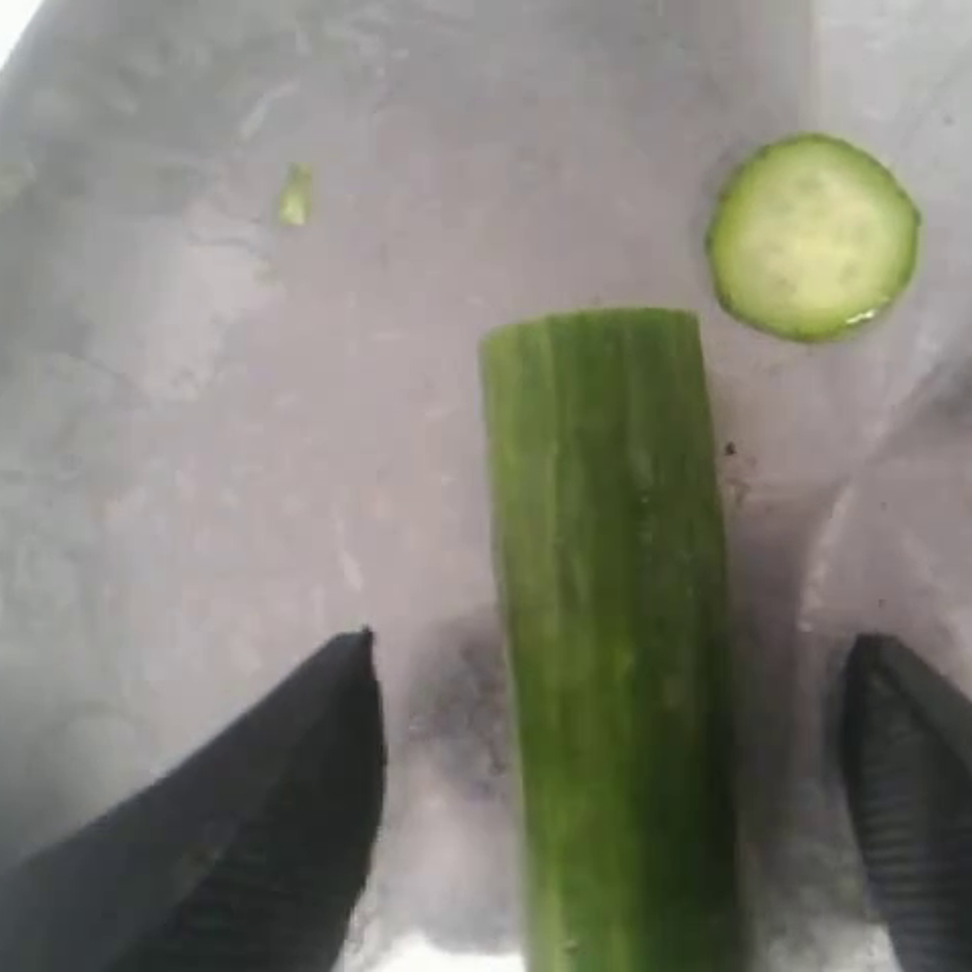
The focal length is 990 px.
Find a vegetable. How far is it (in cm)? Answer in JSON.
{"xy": [610, 535], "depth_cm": 10.9}
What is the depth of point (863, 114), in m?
0.14
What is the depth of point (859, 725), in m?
0.12
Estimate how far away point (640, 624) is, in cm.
10.8
